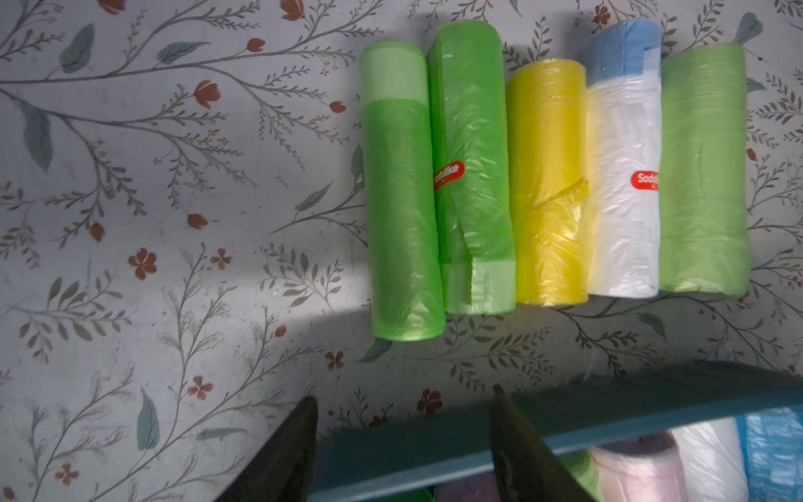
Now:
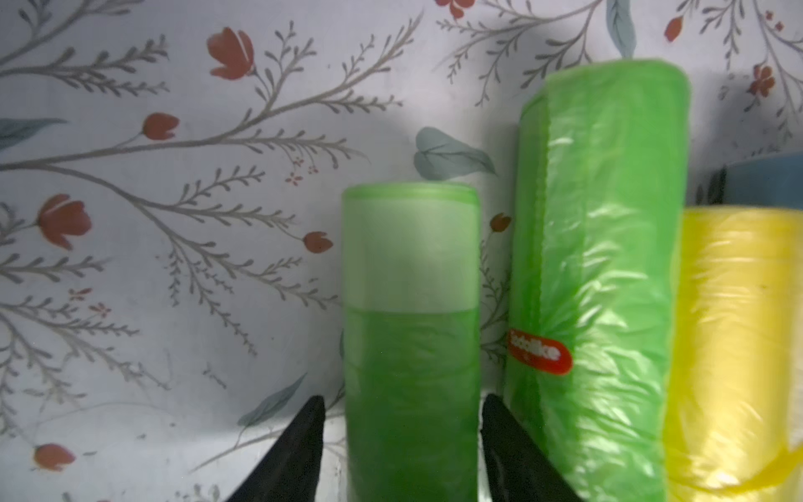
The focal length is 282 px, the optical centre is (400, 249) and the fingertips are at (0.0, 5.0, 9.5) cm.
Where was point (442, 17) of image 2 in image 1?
out of view
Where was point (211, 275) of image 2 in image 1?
[281, 123]
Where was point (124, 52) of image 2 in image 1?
[238, 8]
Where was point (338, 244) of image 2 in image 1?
[349, 107]
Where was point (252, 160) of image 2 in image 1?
[302, 62]
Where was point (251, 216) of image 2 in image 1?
[302, 92]
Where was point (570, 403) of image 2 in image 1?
[466, 189]
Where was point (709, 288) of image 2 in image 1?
[537, 102]
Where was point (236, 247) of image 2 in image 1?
[294, 108]
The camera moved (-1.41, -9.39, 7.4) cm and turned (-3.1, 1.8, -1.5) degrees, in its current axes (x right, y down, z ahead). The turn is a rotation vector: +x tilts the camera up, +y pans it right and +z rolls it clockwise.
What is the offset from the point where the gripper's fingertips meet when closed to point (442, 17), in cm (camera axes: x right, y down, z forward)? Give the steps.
Match in image 1: out of view, so can't triangulate
Depth ~ 10.0 cm
Right of the camera ~ 1.5 cm
Down from the camera ~ -7.7 cm
From the fingertips = (right, down, depth) - fingertips = (1.5, -7.7, 10.0) - (0.0, 5.0, 9.5) = (1.5, -12.7, 0.5) cm
If I closed now, would that point be between the fingertips? no
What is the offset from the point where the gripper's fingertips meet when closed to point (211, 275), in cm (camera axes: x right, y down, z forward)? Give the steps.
Match in image 1: (281, 123)
Lens distortion: small, but non-square pixels can throw off triangulation
Depth ~ 9.6 cm
Right of the camera = (x - centre x) * depth / focal length = (211 - 400) * 9.6 / 282 = -6.4 cm
Down from the camera = (y - centre y) * depth / focal length = (275 - 249) * 9.6 / 282 = 0.9 cm
From the fingertips = (right, down, depth) - fingertips = (-6.4, 0.9, 9.6) - (0.0, 5.0, 9.5) = (-6.4, -4.1, 0.1) cm
If I closed now, would that point be between the fingertips? no
